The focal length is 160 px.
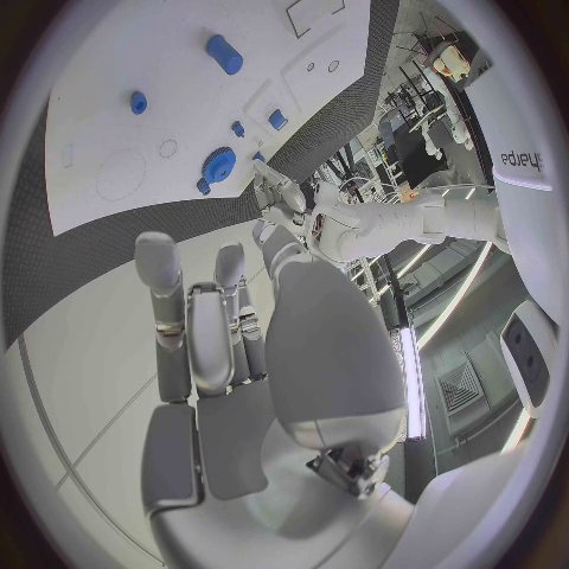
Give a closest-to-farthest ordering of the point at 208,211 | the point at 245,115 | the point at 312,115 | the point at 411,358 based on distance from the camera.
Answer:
1. the point at 245,115
2. the point at 312,115
3. the point at 208,211
4. the point at 411,358

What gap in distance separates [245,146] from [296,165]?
11.50 inches

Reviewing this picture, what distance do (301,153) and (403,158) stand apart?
3.122 meters

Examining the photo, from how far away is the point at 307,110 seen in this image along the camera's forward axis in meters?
0.241

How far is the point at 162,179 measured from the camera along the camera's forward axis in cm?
17.4

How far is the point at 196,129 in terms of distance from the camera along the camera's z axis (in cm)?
14.9

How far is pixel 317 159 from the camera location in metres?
0.540

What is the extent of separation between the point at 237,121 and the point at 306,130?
0.723 feet

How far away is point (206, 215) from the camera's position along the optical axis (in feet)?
1.200

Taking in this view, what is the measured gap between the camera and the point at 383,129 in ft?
4.200

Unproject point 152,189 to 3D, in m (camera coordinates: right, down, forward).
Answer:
(-0.182, -0.110, 0.171)

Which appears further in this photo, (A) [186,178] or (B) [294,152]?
(B) [294,152]

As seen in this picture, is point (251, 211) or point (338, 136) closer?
point (338, 136)

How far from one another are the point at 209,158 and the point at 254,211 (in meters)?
0.428

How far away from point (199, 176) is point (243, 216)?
35.7 cm

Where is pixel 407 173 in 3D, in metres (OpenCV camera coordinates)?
(2.534, -1.748, 2.243)

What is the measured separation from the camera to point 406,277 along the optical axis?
2525mm

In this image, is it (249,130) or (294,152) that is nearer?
(249,130)

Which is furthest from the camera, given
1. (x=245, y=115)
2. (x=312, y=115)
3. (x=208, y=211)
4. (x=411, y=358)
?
(x=411, y=358)

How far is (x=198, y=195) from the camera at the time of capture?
0.892 ft

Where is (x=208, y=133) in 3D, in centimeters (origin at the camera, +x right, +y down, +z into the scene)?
(-9.6, -16.4, 16.7)

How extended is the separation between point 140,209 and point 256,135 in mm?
218

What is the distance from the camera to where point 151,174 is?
5.95 inches
